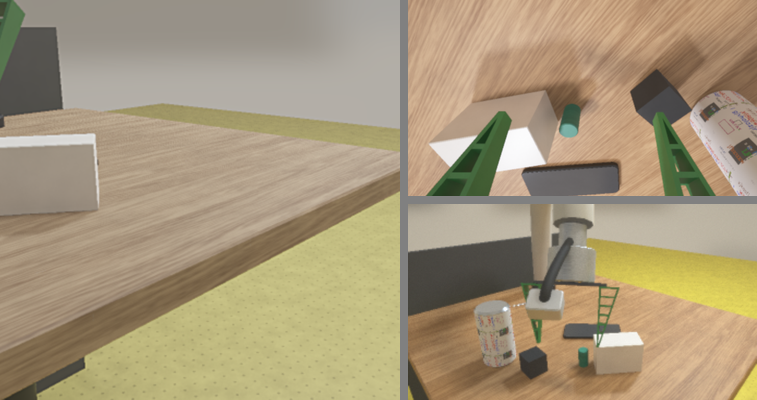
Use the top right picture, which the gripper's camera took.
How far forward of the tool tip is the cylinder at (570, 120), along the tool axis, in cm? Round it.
Roughly 3 centimeters ahead of the tips.
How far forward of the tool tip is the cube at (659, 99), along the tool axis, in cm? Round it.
Roughly 4 centimeters ahead of the tips.
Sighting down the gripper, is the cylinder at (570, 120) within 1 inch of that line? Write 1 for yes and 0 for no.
0
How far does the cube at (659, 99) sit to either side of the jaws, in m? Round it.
It comes to 0.07 meters right.
